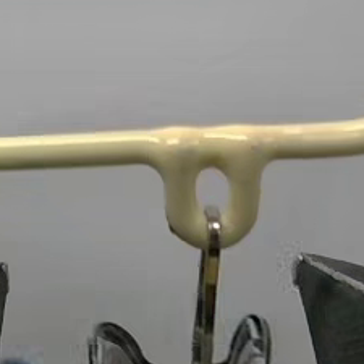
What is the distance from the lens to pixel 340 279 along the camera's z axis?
0.315 feet

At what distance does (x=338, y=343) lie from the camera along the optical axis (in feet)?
0.309

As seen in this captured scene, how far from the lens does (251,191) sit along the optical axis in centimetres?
11.4

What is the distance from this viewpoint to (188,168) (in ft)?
0.352

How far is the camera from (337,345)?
0.095 metres
